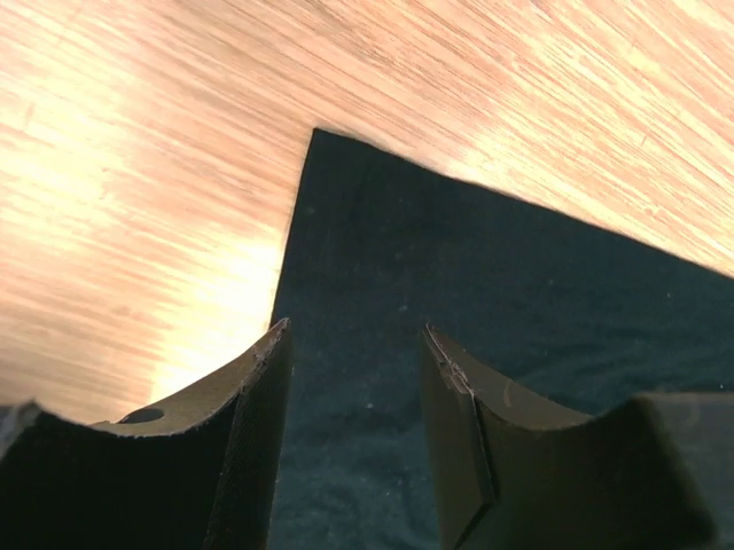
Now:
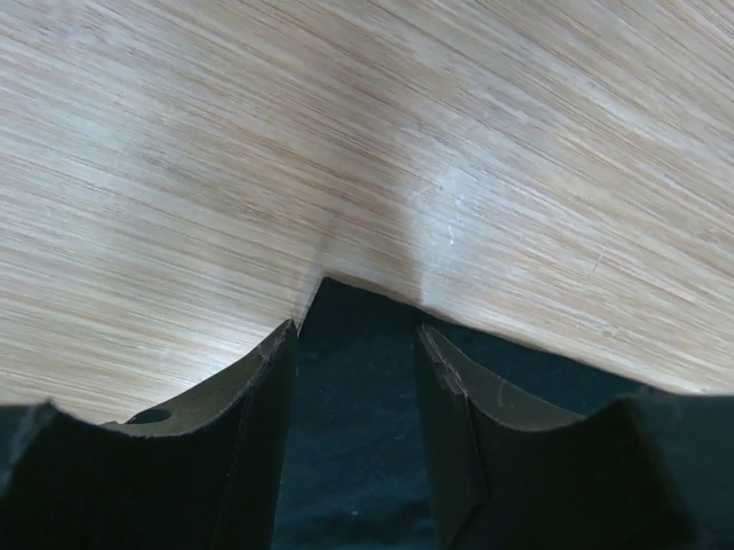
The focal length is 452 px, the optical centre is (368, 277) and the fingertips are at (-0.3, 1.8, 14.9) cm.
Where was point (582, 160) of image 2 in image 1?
[641, 33]
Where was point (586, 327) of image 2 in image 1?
[632, 203]
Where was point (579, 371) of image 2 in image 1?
[625, 248]
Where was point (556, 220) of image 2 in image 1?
[616, 89]
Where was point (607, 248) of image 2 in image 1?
[654, 121]
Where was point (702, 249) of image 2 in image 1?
[728, 129]
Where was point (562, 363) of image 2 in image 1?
[610, 239]
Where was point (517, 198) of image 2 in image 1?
[587, 64]
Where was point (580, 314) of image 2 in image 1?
[629, 189]
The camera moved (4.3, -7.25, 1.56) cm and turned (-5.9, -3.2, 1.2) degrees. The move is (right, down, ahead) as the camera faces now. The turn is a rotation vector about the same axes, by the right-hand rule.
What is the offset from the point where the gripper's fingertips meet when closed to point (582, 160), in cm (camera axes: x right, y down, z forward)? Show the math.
Same point in image 1: (641, 33)
Lens distortion: small
Corrected for the turn = (641, 33) rotated by (5.9, 3.2, -1.2) degrees = (690, -49)
Shift in y = -49 − 160 = -209 px
Pixels from centre = -49 − 277 = -326 px
Depth = (focal length × move down − pixels from centre × move ahead) ÷ shift = (452 × (-7.25) − (-326) × 1.56) ÷ (-209) = (-3277 − (-508.56)) ÷ (-209) = -2768.44 ÷ (-209) = 13.2 cm
Right of the camera = (x − centre x) × depth ÷ focal length = (582 − 368) × 13.2 ÷ 452 = 6.2 cm
Down from the camera = (y − centre y) × depth ÷ focal length = (160 − 277) × 13.2 ÷ 452 = -3.4 cm
Offset = (right, down, depth) − fingertips = (6.2, -3.4, 13.2) − (-0.3, 1.8, 14.9) = (6.5, -5.2, -1.7) cm
Between the fingers? no
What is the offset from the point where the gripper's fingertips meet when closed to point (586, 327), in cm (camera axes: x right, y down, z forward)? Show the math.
Same point in image 1: (632, 203)
Lens distortion: small
Corrected for the turn = (632, 203) rotated by (5.9, 3.2, -1.2) degrees = (672, 144)
Shift in y = 144 − 327 = -183 px
Pixels from centre = 144 − 277 = -133 px
Depth = (focal length × move down − pixels from centre × move ahead) ÷ shift = (452 × (-7.25) − (-133) × 1.56) ÷ (-183) = (-3277 − (-207.48)) ÷ (-183) = -3069.52 ÷ (-183) = 16.8 cm
Right of the camera = (x − centre x) × depth ÷ focal length = (586 − 368) × 16.8 ÷ 452 = 8.1 cm
Down from the camera = (y − centre y) × depth ÷ focal length = (327 − 277) × 16.8 ÷ 452 = 1.9 cm
Offset = (right, down, depth) − fingertips = (8.1, 1.9, 16.8) − (-0.3, 1.8, 14.9) = (8.4, 0.1, 1.9) cm
Between the fingers? no
